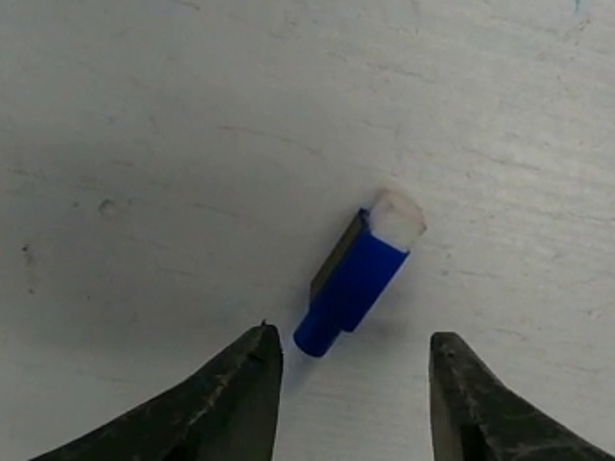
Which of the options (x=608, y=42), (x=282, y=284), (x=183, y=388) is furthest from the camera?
(x=282, y=284)

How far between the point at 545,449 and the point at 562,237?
88 mm

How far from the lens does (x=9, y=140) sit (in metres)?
0.152

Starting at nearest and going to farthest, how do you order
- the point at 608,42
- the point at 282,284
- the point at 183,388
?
the point at 183,388, the point at 608,42, the point at 282,284

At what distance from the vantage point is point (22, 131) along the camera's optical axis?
15.2 cm

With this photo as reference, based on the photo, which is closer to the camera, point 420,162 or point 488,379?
point 488,379

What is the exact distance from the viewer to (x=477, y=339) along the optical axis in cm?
16.9

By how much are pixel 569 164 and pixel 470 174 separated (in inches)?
0.87

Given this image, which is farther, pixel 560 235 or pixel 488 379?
pixel 560 235

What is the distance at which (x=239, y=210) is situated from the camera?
0.516 ft

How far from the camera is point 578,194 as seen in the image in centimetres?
15.4

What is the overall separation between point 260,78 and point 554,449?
9.6 centimetres

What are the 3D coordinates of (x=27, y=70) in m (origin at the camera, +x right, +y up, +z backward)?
(-0.055, 0.031, -0.147)

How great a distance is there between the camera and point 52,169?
0.155 metres

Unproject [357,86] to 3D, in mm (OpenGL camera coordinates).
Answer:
(11, 29, -146)

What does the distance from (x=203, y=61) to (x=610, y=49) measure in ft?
0.273

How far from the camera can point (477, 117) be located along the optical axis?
0.486 ft

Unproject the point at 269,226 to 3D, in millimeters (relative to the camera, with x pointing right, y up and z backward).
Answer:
(-8, 1, -159)

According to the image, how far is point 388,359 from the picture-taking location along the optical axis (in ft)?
0.563

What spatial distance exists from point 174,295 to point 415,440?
0.238 feet

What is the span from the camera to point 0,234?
0.527 ft

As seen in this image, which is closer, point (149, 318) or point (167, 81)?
point (167, 81)

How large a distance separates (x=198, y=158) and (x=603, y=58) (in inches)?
3.44
